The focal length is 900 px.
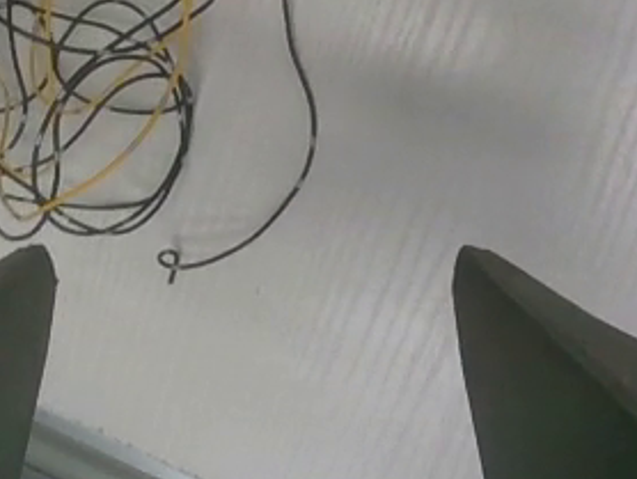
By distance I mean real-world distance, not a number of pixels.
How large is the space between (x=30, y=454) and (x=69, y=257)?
0.077 m

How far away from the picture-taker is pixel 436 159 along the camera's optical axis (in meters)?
0.269

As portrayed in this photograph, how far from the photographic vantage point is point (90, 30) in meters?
0.280

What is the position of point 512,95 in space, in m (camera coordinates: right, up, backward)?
(0.056, 0.043, -0.261)

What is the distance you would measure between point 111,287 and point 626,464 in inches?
9.30

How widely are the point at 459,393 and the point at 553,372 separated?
185 millimetres

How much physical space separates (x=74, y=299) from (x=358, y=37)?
131mm

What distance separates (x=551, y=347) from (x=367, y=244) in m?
0.176

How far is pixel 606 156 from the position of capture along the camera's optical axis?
26.0 centimetres

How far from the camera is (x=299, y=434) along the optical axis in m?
0.298

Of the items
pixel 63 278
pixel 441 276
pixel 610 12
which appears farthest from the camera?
pixel 63 278

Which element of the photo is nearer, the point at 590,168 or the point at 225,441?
the point at 590,168

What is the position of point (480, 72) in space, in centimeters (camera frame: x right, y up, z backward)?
(4.7, 4.9, -26.1)

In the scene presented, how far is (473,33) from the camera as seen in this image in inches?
10.20

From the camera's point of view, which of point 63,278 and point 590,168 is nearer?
point 590,168

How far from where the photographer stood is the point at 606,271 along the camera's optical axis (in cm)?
26.8

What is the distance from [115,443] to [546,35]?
196 mm

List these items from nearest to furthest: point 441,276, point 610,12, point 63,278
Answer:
point 610,12 → point 441,276 → point 63,278

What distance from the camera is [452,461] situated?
29.0 cm

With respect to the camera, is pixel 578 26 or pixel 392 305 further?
pixel 392 305

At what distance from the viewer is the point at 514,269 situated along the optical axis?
13.5 centimetres

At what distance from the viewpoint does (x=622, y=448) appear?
85 millimetres

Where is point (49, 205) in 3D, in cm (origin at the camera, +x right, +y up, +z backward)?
(-9.2, 1.2, -29.6)
